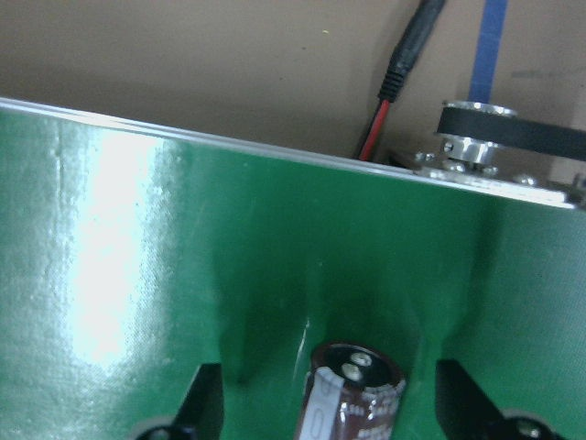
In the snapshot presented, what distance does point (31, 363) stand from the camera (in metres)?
0.149

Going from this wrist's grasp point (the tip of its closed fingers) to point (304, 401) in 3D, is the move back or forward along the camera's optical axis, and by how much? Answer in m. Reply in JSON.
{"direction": "back", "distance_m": 0.019}

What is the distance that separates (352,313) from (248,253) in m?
0.041

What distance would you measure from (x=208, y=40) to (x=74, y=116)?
8.1 cm

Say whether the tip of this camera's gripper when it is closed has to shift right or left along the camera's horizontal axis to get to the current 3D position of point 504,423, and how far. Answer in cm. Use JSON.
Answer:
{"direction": "right", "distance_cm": 4.1}

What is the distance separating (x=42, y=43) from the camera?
0.623 feet

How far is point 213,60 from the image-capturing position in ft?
0.629

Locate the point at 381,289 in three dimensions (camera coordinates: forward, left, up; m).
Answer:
(0.143, -0.028, -0.024)

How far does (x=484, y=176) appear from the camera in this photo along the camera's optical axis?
0.490 ft

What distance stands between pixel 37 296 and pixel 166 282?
1.76 inches

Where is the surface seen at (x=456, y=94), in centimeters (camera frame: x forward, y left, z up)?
(19.5, -7.3, 5.6)

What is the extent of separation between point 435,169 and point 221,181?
6.9 centimetres

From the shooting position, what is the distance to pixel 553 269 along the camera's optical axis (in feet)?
0.468

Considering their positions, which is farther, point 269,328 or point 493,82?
point 493,82

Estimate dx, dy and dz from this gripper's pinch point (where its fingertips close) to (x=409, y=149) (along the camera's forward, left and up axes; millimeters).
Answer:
(41, -42, 92)

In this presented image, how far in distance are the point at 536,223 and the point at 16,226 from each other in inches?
6.71

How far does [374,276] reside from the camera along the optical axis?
0.467 feet

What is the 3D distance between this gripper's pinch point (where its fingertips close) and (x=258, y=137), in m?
0.109

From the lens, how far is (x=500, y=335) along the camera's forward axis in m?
0.148

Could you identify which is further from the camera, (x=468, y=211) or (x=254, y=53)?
(x=254, y=53)

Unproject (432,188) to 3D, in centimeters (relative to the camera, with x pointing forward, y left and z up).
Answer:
(13.5, -4.3, 0.9)

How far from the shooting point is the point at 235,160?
13.3 centimetres

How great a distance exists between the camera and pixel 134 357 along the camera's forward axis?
0.149 meters

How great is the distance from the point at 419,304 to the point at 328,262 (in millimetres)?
35

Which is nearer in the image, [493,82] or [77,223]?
[77,223]
